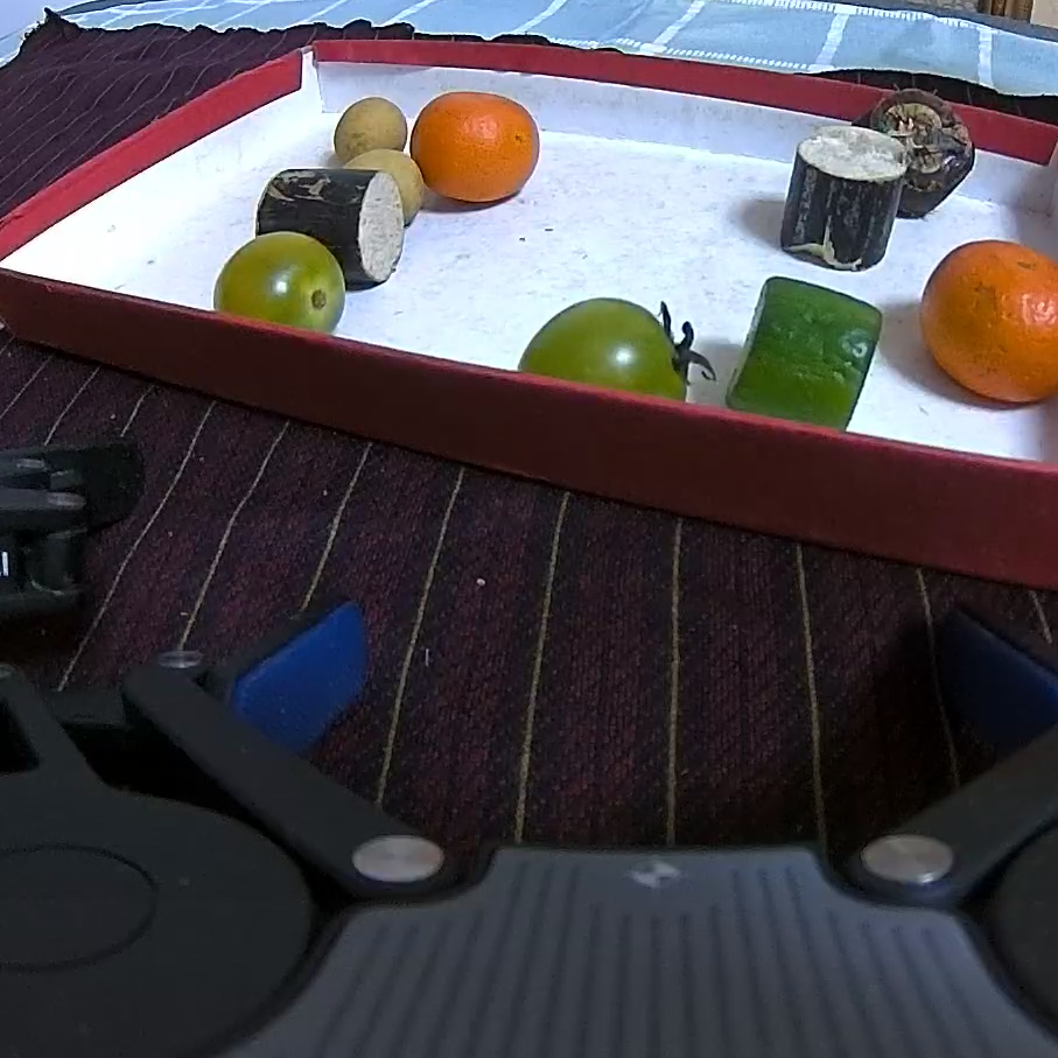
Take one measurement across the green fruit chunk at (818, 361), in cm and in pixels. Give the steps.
Real span ≈ 2.6 cm
Edge pixels: (747, 338), (866, 377)
Span in pixels = √((866 - 747)² + (377 - 338)²) = 125 px
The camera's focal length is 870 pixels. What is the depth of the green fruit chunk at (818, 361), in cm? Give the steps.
Distance from the camera = focal length · real span / span in pixels = 870 · 2.6 / 125 = 18.1 cm
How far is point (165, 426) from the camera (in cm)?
19.8
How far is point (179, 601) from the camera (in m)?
0.156
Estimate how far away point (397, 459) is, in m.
0.189
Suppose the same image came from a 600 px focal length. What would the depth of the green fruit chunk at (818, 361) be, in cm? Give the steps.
Distance from the camera = focal length · real span / span in pixels = 600 · 2.6 / 125 = 12.5 cm
